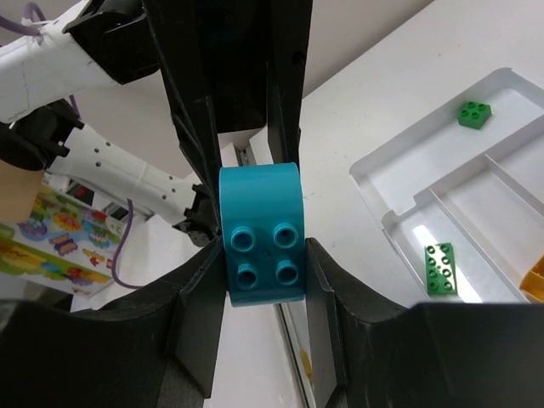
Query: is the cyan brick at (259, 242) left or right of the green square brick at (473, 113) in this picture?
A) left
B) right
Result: A
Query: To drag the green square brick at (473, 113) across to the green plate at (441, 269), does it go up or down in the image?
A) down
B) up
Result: A
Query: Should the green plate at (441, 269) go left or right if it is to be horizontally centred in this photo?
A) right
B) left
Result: B
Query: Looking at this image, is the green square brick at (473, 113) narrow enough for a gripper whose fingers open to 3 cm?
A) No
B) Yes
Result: A
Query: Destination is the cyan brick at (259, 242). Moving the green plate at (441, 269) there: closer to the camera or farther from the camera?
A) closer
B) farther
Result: A
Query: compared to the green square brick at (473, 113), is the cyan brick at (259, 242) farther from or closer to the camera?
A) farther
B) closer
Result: B
